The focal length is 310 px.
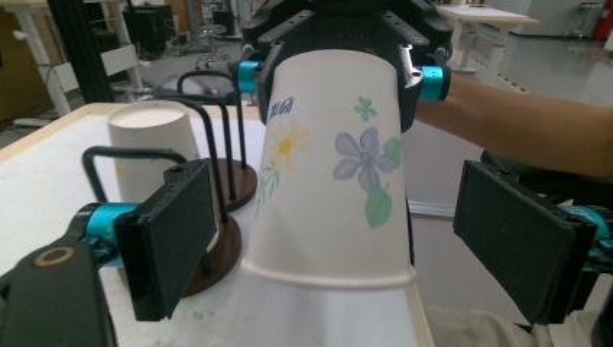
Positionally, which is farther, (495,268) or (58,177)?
(58,177)

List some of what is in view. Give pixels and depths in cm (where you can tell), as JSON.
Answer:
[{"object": "rack", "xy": [217, 242]}, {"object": "cup", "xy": [333, 174], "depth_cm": 10.5}]

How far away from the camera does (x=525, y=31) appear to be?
429.8 centimetres

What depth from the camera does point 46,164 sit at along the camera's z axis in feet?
1.390

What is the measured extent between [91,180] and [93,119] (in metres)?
0.442

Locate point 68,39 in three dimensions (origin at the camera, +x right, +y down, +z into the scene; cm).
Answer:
(-90.4, -50.8, 118.2)

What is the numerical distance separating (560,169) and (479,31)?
3.611 meters

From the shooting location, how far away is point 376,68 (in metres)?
0.120

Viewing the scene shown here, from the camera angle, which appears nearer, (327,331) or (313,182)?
(313,182)

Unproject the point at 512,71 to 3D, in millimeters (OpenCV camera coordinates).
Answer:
(2148, -1064, 3248)

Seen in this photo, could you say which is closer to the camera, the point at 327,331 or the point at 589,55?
the point at 327,331

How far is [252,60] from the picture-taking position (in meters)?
0.159

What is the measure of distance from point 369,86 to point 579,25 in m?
5.468

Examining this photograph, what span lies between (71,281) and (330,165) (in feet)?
0.245

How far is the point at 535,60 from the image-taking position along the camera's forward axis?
358.8 centimetres

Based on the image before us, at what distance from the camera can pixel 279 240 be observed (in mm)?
103

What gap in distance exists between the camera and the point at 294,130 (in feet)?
0.372

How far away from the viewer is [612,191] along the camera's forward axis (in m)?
0.353
